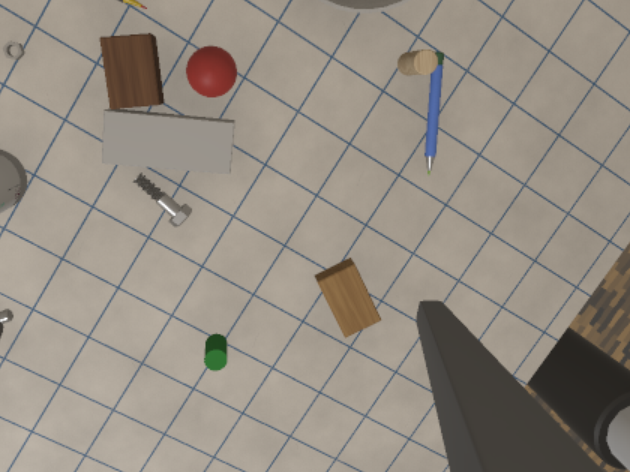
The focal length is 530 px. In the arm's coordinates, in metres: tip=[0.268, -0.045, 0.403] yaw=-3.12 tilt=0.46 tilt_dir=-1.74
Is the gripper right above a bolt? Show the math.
Bolt: at (165, 201)
Going straight down, the gripper lands at: (220, 150)
Offset right in the picture ≈ -0.046 m
Offset up in the picture ≈ -0.043 m
Picture right, in the arm's axes = (cos(yaw), sin(yaw)) = (cos(-3.12), sin(-3.12)) = (-1.000, -0.022)
Picture up, in the arm's axes = (-sin(yaw), cos(yaw)) = (0.022, -1.000)
Move = offset right × picture right + offset up × picture up = -0.046 × (-1.000, -0.022) + (-0.043) × (0.022, -1.000) = (0.045, 0.044) m
New position = tip + move = (0.268, -0.045) + (0.045, 0.044) = (0.313, -0.001) m
Distance to move = √(0.045² + 0.044²) = 0.063 m
Lined up (within 0.02 m)? 0.063 ≥ 0.02, so no
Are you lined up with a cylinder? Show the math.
Cylinder: at (417, 62)
Going straight down, the gripper lands at: (220, 150)
Offset right in the picture ≈ 0.154 m
Offset up in the picture ≈ 0.067 m
Picture right, in the arm's axes = (cos(yaw), sin(yaw)) = (cos(-3.12), sin(-3.12)) = (-1.000, -0.022)
Picture up, in the arm's axes = (-sin(yaw), cos(yaw)) = (0.022, -1.000)
Move = offset right × picture right + offset up × picture up = 0.154 × (-1.000, -0.022) + 0.067 × (0.022, -1.000) = (-0.153, -0.070) m
New position = tip + move = (0.268, -0.045) + (-0.153, -0.070) = (0.115, -0.115) m
Distance to move = √((-0.153)² + (-0.070)²) = 0.168 m
Lined up (within 0.02 m)? 0.168 ≥ 0.02, so no
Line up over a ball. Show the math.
Ball: at (212, 71)
Going straight down, the gripper lands at: (220, 150)
Offset right in the picture ≈ -0.003 m
Offset up in the picture ≈ 0.062 m
Picture right, in the arm's axes = (cos(yaw), sin(yaw)) = (cos(-3.12), sin(-3.12)) = (-1.000, -0.022)
Picture up, in the arm's axes = (-sin(yaw), cos(yaw)) = (0.022, -1.000)
Move = offset right × picture right + offset up × picture up = -0.003 × (-1.000, -0.022) + 0.062 × (0.022, -1.000) = (0.004, -0.062) m
New position = tip + move = (0.268, -0.045) + (0.004, -0.062) = (0.272, -0.107) m
Distance to move = √(0.004² + (-0.062)²) = 0.062 m
Lined up already (within 0.02 m)? 0.062 ≥ 0.02, so no
